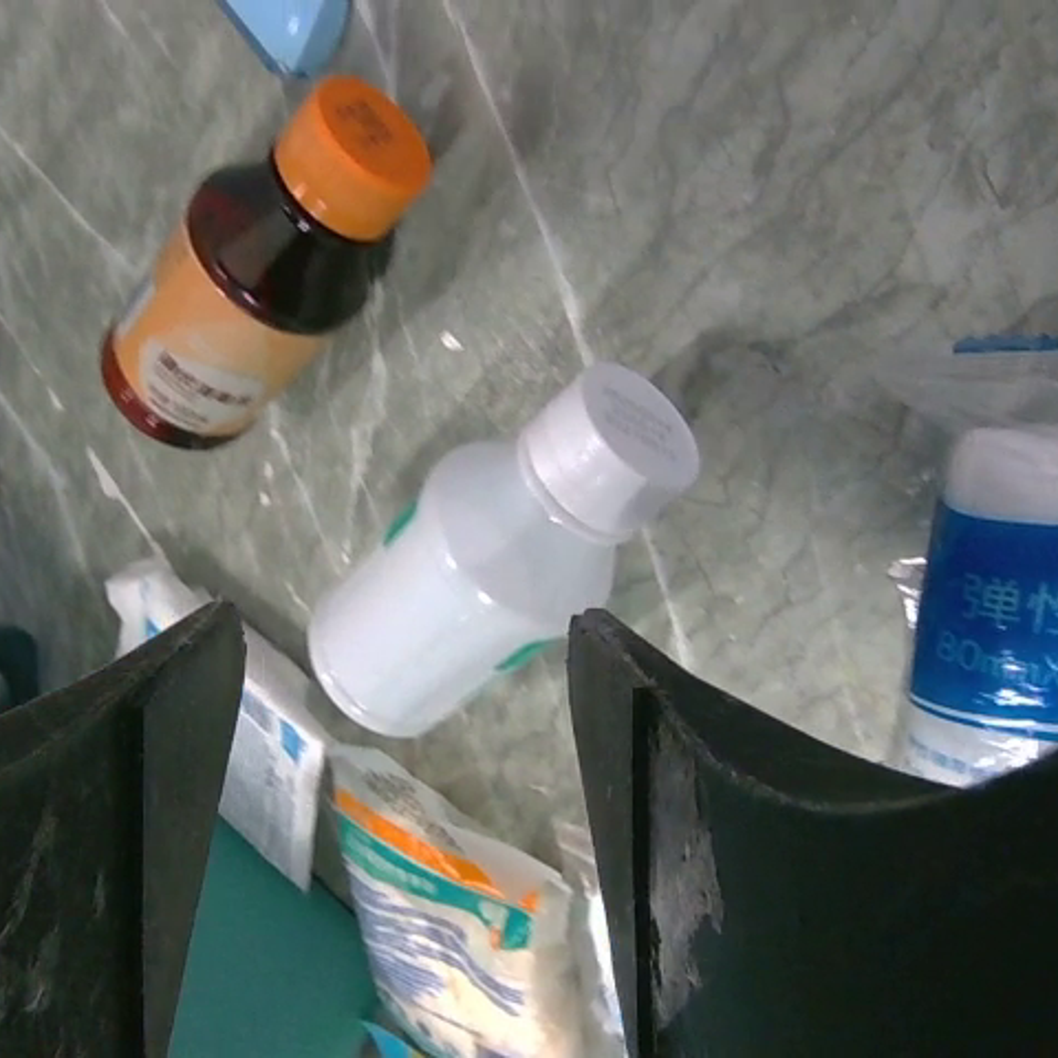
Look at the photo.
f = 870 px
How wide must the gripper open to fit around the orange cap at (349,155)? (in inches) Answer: 1.1 inches
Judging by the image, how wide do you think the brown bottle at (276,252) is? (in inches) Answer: 1.6 inches
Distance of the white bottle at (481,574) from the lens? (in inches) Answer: 6.6 inches
